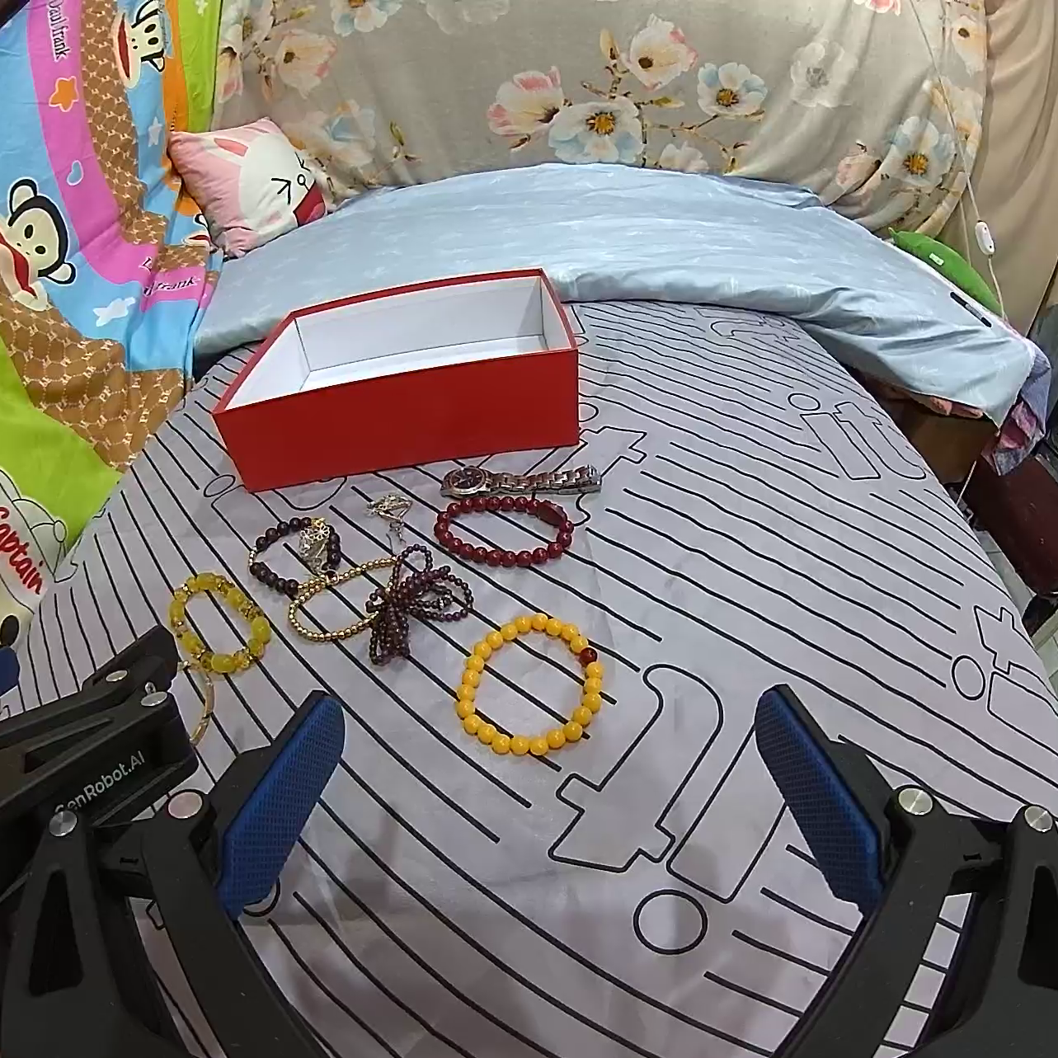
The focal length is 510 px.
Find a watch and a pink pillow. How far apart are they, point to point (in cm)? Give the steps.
Watch: pixel (524, 481), depth ≈ 29.3 cm
Pink pillow: pixel (251, 182), depth ≈ 69.3 cm
Offset across the image ≈ 92.4 cm
Depth offset = 69.3 - 29.3 = 40.0 cm
Straight-line distance = √(offset across the image² + depth offset²) = √(92.4² + 40.0²) = 100.7 cm
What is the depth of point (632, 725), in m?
0.20
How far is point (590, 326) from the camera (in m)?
0.45
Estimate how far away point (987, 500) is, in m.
0.64
